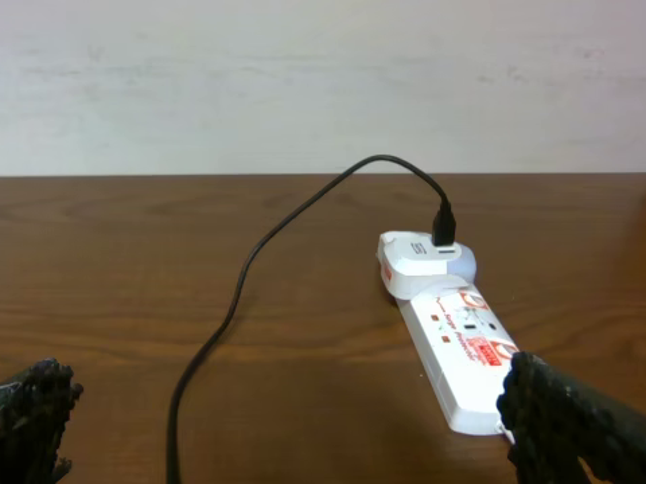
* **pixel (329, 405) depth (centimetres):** 28.7
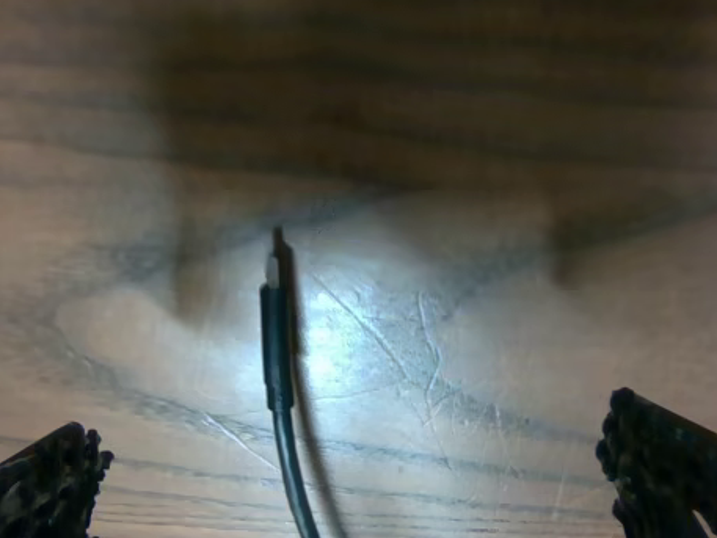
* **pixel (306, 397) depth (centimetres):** 13.3
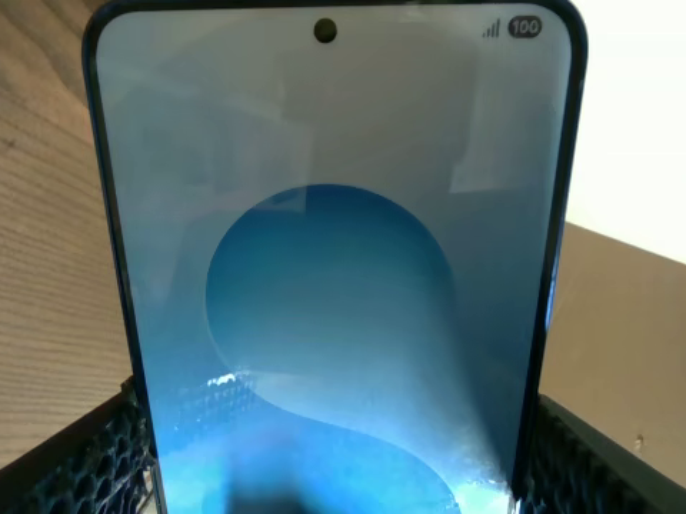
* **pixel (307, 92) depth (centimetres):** 6.9
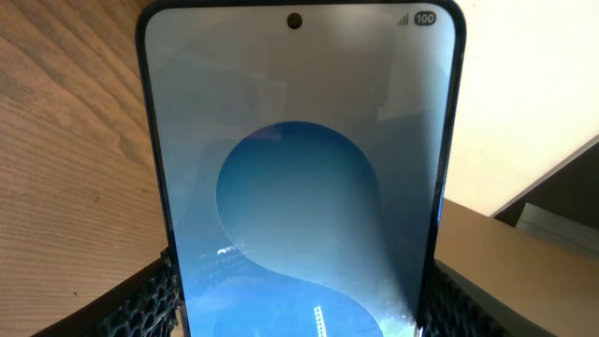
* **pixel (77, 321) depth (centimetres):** 5.8
